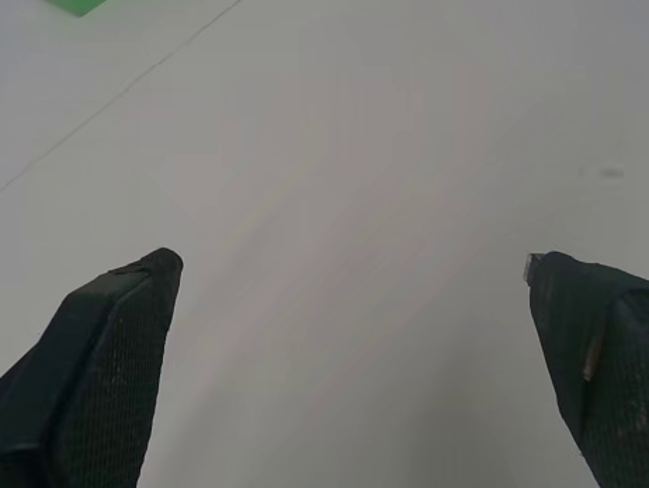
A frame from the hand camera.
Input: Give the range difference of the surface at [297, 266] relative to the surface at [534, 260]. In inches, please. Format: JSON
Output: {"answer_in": 3.7}
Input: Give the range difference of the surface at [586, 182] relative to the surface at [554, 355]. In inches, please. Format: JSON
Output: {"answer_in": 4.2}
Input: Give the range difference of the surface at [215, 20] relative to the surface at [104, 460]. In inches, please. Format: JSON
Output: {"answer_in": 9.3}
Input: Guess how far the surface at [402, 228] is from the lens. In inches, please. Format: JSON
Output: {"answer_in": 7.8}
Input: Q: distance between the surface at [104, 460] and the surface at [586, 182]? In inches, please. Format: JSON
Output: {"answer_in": 7.2}
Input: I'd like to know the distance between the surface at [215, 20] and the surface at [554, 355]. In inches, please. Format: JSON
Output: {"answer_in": 10.9}
